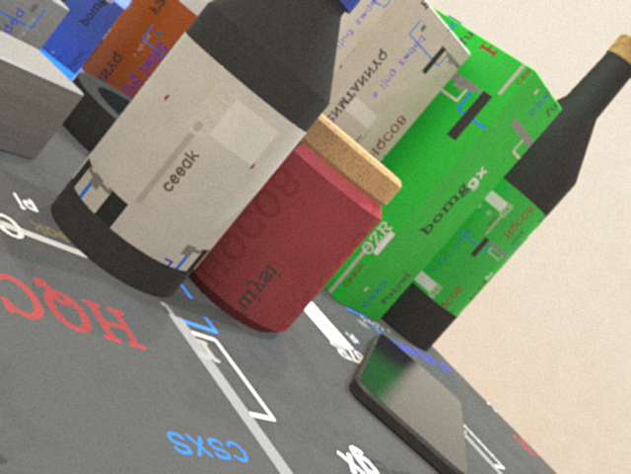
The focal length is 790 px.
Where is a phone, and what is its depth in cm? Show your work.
Location: (411, 405)
Edges: (362, 359), (466, 451)
Size in pixels = sqrt((466 - 362)**2 + (451 - 359)**2) = 139 px
Actual size ~ 7.6 cm
Depth = focal length * actual size / size in pixels = 790 * 7.6 / 139 = 43.2 cm
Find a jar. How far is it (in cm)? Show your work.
Location: (297, 230)
Edges: (230, 314), (364, 150)
Size in pixels = sqrt((364 - 230)**2 + (314 - 150)**2) = 212 px
Actual size ~ 9.8 cm
Depth = focal length * actual size / size in pixels = 790 * 9.8 / 212 = 36.5 cm
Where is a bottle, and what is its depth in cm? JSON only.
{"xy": [510, 207], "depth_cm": 62.5}
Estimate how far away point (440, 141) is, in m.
0.566
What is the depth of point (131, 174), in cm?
30.1
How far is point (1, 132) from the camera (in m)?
0.329
